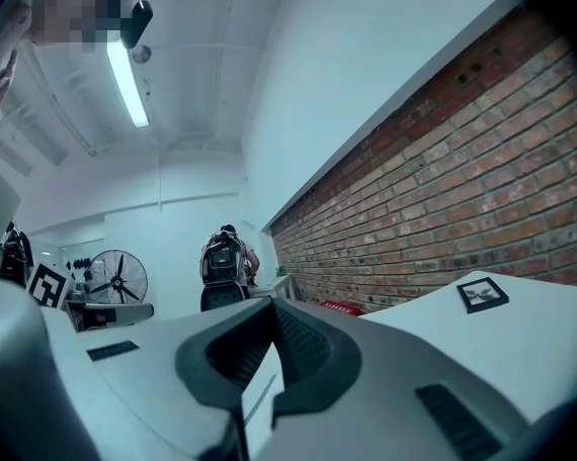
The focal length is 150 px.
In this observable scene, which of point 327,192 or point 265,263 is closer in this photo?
point 327,192

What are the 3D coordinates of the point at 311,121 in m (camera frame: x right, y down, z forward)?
(0.150, -0.665, 0.816)

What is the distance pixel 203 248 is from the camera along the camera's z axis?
1.141 meters

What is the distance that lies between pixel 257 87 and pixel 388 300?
2.398m

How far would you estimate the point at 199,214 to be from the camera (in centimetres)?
208.6

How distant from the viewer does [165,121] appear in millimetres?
1572

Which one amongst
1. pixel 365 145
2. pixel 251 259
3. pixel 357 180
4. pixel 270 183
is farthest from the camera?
pixel 270 183

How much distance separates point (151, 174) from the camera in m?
1.873

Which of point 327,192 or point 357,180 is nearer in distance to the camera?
point 357,180

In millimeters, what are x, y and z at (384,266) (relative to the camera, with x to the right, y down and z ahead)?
(504, 190, 736)

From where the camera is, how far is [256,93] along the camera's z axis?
1.467 metres

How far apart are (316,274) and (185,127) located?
9.206ft

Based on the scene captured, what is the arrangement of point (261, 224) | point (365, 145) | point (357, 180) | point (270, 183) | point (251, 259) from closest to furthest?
1. point (365, 145)
2. point (357, 180)
3. point (251, 259)
4. point (270, 183)
5. point (261, 224)

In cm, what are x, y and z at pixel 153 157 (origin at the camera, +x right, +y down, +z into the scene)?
(-234.0, -128.2, 192.2)

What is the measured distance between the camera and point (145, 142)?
1710 mm

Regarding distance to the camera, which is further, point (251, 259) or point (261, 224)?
point (261, 224)

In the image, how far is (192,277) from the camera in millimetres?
1837

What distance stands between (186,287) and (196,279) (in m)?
0.183

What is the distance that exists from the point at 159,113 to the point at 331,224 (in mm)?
2703

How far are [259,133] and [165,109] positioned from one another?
148.9 centimetres

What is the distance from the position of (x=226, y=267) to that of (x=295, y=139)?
109.6 cm

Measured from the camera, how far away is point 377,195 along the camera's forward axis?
0.714m

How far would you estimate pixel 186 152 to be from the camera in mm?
2189
